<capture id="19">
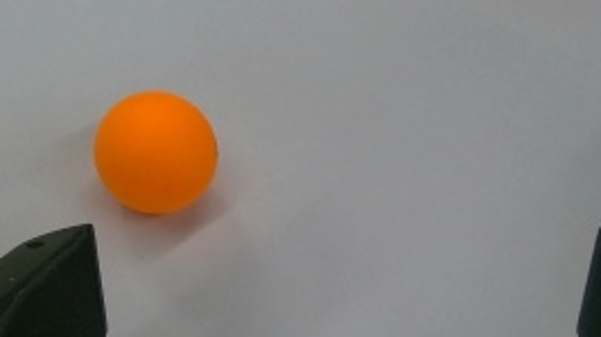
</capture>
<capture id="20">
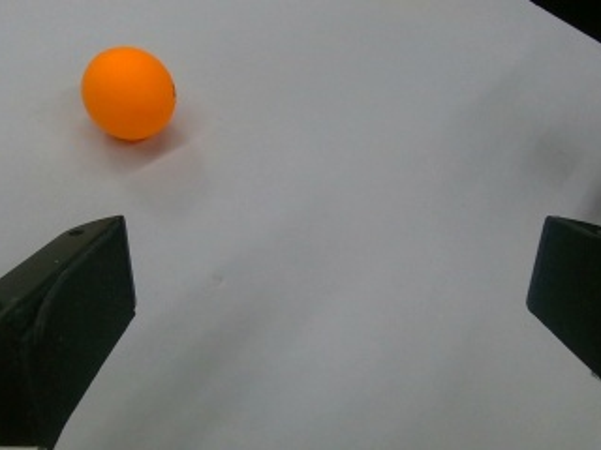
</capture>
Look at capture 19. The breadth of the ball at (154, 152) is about four centimetres.
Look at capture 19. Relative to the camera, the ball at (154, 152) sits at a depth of fifteen centimetres.
